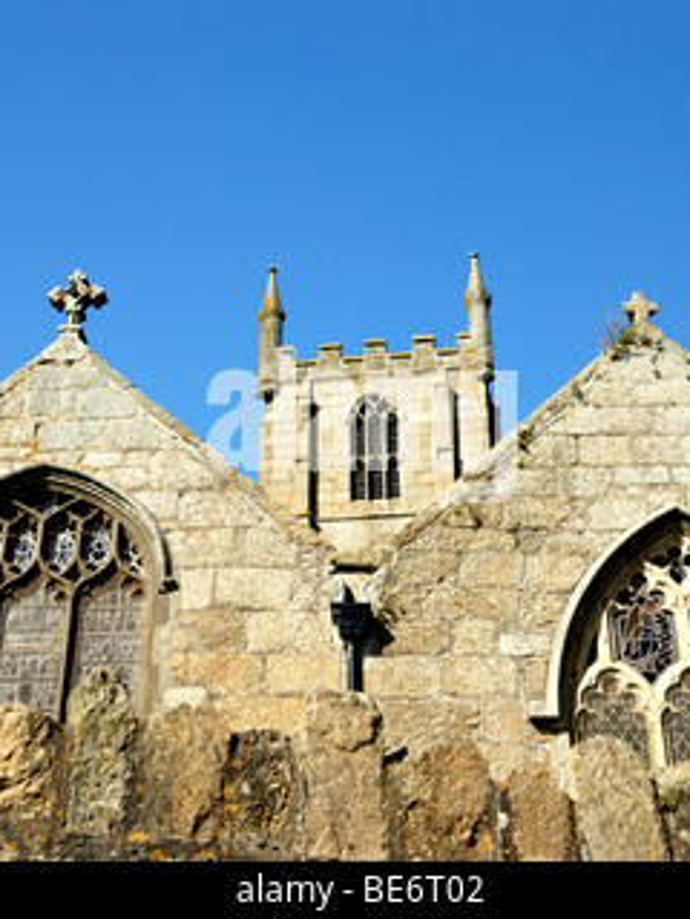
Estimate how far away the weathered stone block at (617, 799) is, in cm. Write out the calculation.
Edges: (603, 736), (626, 861)
Physical size ≈ 31.0 cm
Size in the image = √((626 - 603)² + (861 - 736)²) = 127 px
Focal length ≈ 1060 px
Distance = focal length × physical size / size in the image = 1060 × 31.0 / 127 = 258.7 cm
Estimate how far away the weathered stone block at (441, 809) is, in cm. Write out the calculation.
Edges: (447, 744), (447, 860)
Physical size ≈ 28.6 cm
Size in the image = 860 - 744 = 116 px
Distance = focal length × physical size / size in the image = 1060 × 28.6 / 116 = 261.3 cm
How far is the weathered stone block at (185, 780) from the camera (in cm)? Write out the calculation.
Edges: (188, 705), (175, 838)
Physical size ≈ 33.5 cm
Size in the image = √((188 - 175)² + (838 - 705)²) = 134 px
Distance = focal length × physical size / size in the image = 1060 × 33.5 / 134 = 265.0 cm
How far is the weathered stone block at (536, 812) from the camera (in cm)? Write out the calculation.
Edges: (540, 764), (540, 861)
Physical size ≈ 23.6 cm
Size in the image = 861 - 764 = 97 px
Distance = focal length × physical size / size in the image = 1060 × 23.6 / 97 = 257.9 cm
